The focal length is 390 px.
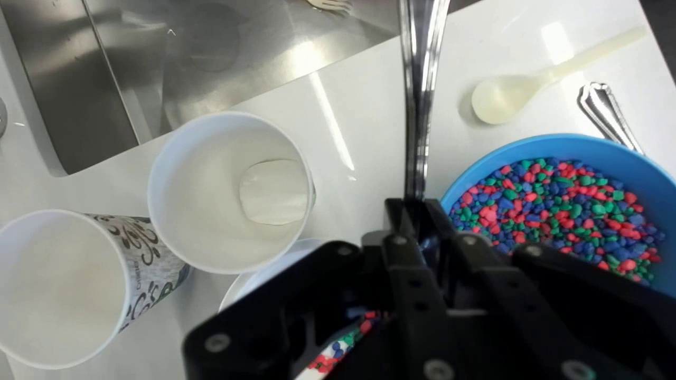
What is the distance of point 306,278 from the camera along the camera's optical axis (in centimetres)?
10.6

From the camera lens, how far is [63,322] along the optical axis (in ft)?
0.802

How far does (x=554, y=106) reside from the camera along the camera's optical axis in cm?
30.5

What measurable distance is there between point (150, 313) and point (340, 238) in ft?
0.563

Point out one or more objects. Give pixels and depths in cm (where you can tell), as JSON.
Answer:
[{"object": "silver spoon", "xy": [419, 105], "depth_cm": 14.8}, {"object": "white bowl", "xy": [288, 259]}, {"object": "pale plastic spoon", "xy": [499, 100], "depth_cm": 29.7}]

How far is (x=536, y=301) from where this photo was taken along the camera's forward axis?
91 millimetres

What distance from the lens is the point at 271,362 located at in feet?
0.285

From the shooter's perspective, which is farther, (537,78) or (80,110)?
(80,110)

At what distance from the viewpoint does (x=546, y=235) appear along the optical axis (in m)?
0.277

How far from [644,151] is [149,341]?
1.400 feet

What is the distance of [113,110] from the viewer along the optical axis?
1.635 ft

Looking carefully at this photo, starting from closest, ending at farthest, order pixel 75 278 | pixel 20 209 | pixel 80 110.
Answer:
pixel 75 278
pixel 20 209
pixel 80 110

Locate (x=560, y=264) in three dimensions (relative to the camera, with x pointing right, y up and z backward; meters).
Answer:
(0.064, -0.021, -0.114)

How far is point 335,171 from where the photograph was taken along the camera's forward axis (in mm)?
316

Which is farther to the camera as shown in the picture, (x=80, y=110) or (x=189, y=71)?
(x=189, y=71)

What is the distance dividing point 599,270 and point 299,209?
0.222 metres

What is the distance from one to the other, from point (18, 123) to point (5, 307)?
0.606 ft

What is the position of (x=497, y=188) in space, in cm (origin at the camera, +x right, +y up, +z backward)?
(10.8, 0.2, -26.9)
